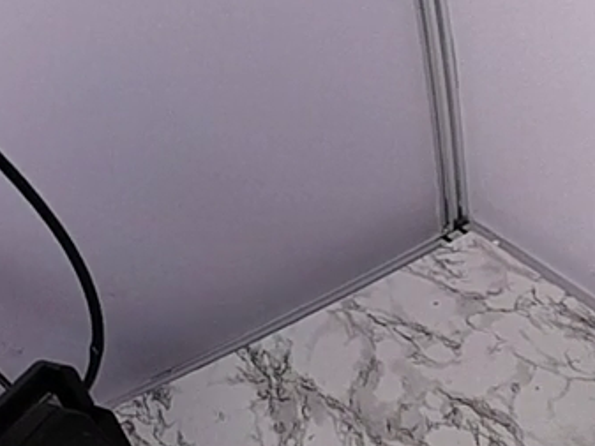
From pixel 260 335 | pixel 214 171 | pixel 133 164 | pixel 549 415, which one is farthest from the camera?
pixel 260 335

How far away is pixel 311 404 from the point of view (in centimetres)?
63.2

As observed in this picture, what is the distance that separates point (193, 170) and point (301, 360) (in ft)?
0.821

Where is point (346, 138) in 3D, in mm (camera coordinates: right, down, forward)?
(62, -106, 758)

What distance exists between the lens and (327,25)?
0.686 m

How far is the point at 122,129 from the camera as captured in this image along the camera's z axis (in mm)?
622

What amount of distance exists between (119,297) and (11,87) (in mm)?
277

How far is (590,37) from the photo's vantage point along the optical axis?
0.556m

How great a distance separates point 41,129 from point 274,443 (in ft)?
1.316

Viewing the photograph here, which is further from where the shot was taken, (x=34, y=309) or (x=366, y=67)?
(x=366, y=67)

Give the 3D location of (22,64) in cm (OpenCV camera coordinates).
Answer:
(-26.9, -16.0, 54.5)

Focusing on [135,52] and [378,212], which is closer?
[135,52]

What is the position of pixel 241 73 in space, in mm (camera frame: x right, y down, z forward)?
(-61, -166, 659)

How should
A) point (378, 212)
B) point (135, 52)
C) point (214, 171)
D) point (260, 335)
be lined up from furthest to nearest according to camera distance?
point (378, 212)
point (260, 335)
point (214, 171)
point (135, 52)

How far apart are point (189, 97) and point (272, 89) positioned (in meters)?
0.099

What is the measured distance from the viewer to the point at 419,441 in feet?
1.840

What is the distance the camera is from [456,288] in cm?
73.9

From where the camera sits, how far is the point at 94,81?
588mm

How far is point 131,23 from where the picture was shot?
0.582 m

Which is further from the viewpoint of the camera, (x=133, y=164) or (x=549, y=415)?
(x=133, y=164)

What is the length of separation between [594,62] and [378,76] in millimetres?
274

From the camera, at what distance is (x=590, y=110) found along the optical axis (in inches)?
23.49

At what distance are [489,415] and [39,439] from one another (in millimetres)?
521
